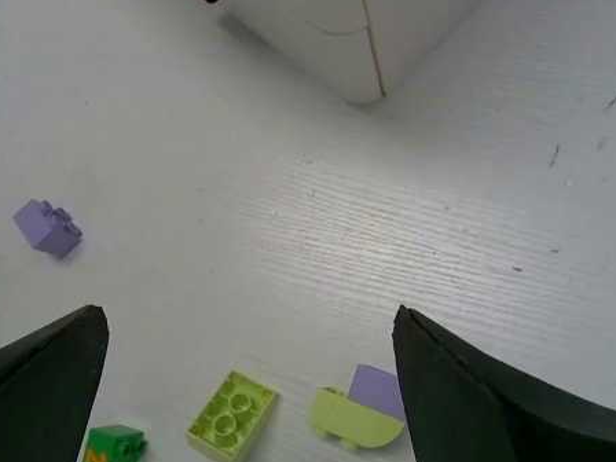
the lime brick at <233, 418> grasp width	3.6 cm.
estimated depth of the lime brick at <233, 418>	30.4 cm.
